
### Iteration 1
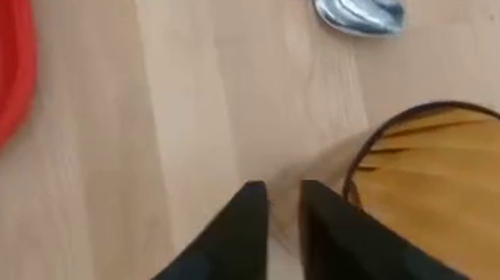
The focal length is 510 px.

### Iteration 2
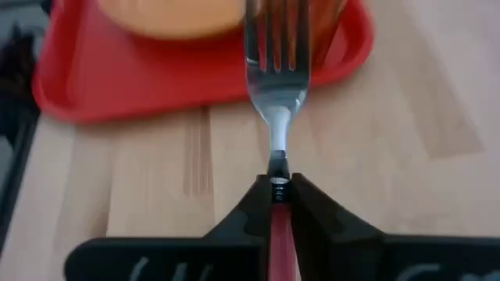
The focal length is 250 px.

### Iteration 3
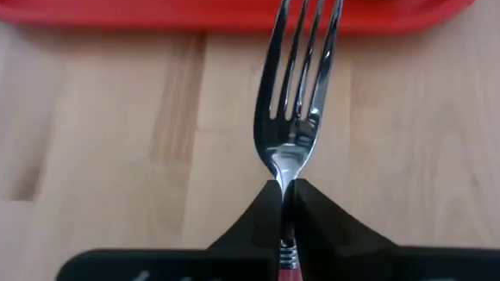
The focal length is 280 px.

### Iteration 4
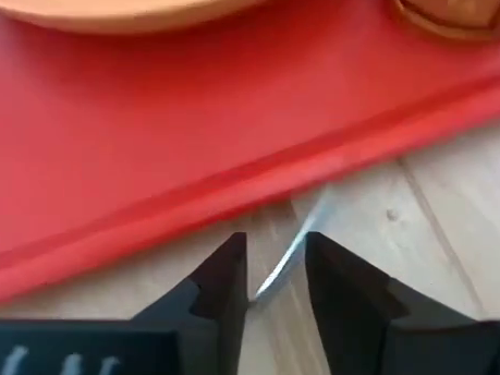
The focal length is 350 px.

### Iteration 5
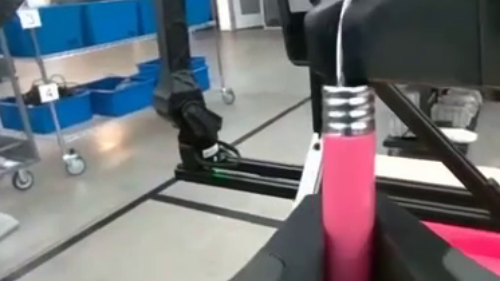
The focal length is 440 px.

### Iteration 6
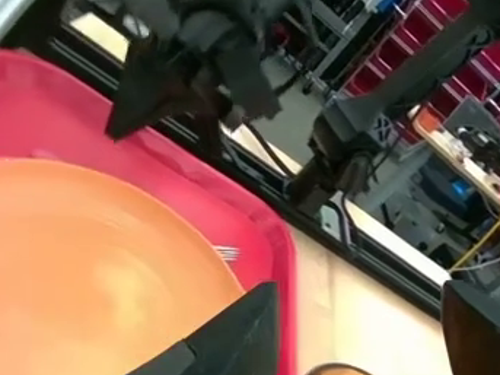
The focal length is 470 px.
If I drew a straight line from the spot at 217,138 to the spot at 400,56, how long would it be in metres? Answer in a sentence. The 3D distance between the spot at 217,138 and the spot at 400,56 comes to 3.658 m.
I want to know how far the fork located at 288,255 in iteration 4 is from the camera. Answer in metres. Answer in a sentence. Seen from the camera, the fork located at 288,255 in iteration 4 lies at a depth of 0.121 m.
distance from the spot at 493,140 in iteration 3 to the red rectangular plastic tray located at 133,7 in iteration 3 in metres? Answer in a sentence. The vector from the spot at 493,140 in iteration 3 to the red rectangular plastic tray located at 133,7 in iteration 3 has a length of 0.243 m.
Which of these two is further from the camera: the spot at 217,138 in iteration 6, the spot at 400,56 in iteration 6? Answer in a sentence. As for the spot at 217,138 in iteration 6 and the spot at 400,56 in iteration 6, the farther away is the spot at 400,56 in iteration 6.
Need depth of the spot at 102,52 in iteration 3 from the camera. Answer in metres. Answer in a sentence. The spot at 102,52 in iteration 3 has a depth from the camera of 0.190 m.
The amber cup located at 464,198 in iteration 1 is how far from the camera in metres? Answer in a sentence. The distance between the lens and the amber cup located at 464,198 in iteration 1 is 0.203 m.
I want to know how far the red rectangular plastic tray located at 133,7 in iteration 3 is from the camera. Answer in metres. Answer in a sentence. Judging by eye, the red rectangular plastic tray located at 133,7 in iteration 3 is 0.196 m from the camera.
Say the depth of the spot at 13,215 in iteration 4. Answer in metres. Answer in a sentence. Judging by eye, the spot at 13,215 in iteration 4 is 0.123 m from the camera.
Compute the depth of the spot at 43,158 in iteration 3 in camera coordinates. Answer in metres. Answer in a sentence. Looking through the camera, the spot at 43,158 in iteration 3 is about 0.177 m away.
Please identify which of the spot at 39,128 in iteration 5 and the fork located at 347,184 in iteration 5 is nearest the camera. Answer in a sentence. From the camera's viewpoint, the closer of the spot at 39,128 in iteration 5 and the fork located at 347,184 in iteration 5 is the fork located at 347,184 in iteration 5.
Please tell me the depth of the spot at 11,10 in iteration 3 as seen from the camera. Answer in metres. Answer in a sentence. The distance from the camera to the spot at 11,10 in iteration 3 is 0.178 m.
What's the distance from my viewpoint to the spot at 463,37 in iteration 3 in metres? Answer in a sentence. From where the picture was taken, the spot at 463,37 in iteration 3 is about 0.170 m away.
